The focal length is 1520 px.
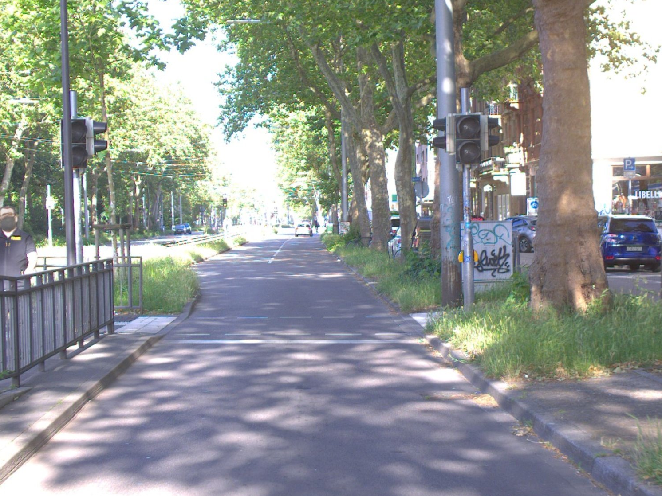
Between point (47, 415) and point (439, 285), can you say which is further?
point (439, 285)

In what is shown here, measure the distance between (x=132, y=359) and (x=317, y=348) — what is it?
11.2 ft

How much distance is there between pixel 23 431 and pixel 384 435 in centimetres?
268

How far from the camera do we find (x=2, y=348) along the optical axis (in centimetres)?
1225

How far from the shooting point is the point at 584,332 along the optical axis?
14934 millimetres

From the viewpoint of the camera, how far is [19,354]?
13032 millimetres

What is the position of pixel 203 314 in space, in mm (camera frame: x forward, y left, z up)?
(25816, 2168, -1118)

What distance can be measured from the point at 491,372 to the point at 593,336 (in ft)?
3.63

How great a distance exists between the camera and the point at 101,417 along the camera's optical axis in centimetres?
1237

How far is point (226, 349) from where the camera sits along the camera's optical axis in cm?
1933

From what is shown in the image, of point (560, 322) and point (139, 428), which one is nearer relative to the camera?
point (139, 428)

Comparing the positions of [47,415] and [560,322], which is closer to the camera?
[47,415]

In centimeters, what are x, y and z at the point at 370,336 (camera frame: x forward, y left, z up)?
(2147, -55, -124)

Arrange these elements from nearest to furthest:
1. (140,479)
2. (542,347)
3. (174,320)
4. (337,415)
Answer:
(140,479)
(337,415)
(542,347)
(174,320)

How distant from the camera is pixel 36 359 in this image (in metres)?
13.7

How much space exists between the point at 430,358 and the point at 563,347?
4.18 meters

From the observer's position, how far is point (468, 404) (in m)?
13.8

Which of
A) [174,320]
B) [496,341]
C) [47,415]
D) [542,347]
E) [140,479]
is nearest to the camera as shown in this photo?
[140,479]

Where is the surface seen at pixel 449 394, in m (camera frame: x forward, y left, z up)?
(14.37, -1.12, -1.37)

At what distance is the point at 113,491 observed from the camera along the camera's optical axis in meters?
8.98

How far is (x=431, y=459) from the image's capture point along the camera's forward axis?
10161 millimetres

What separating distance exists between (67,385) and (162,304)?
11.9 metres

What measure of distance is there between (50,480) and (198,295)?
59.9ft
